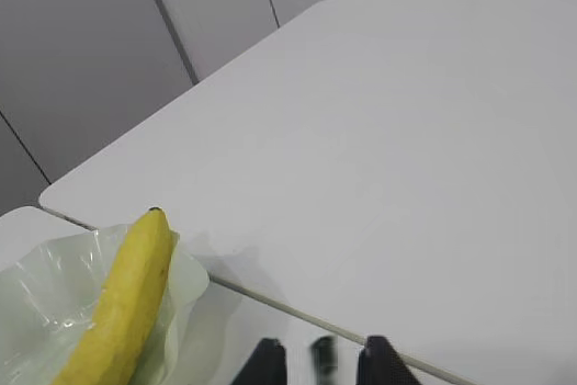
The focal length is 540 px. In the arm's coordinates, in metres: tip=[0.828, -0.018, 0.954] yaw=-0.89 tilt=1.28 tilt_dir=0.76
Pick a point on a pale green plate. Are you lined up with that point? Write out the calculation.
Pale green plate: at (24, 306)
Spot straight below the gripper: below the picture
Error right in the picture: about -0.279 m
Error up in the picture: about 0.218 m
Picture right, in the arm's axes = (cos(yaw), sin(yaw)) = (cos(-0.89), sin(-0.89)) = (0.629, -0.777)
Picture up, in the arm's axes = (-sin(yaw), cos(yaw)) = (0.777, 0.629)
Move = error right * picture right + error up * picture up = -0.279 * (0.629, -0.777) + 0.218 * (0.777, 0.629) = (-0.006, 0.354) m
New position = tip + move = (0.828, -0.018) + (-0.006, 0.354) = (0.822, 0.336) m
Distance to move = sqrt((-0.006)^2 + 0.354^2) = 0.354 m
Lined up (within 0.02 m)? 0.354 >= 0.02, so no
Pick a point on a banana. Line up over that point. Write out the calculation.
Banana: at (113, 328)
Spot straight below the gripper: below the picture
Error right in the picture: about -0.179 m
Error up in the picture: about 0.164 m
Picture right, in the arm's axes = (cos(yaw), sin(yaw)) = (cos(-0.89), sin(-0.89)) = (0.629, -0.777)
Picture up, in the arm's axes = (-sin(yaw), cos(yaw)) = (0.777, 0.629)
Move = error right * picture right + error up * picture up = -0.179 * (0.629, -0.777) + 0.164 * (0.777, 0.629) = (0.015, 0.242) m
New position = tip + move = (0.828, -0.018) + (0.015, 0.242) = (0.843, 0.224) m
Distance to move = sqrt(0.015^2 + 0.242^2) = 0.242 m
Lined up before moving (within 0.02 m)? 0.242 >= 0.02, so no
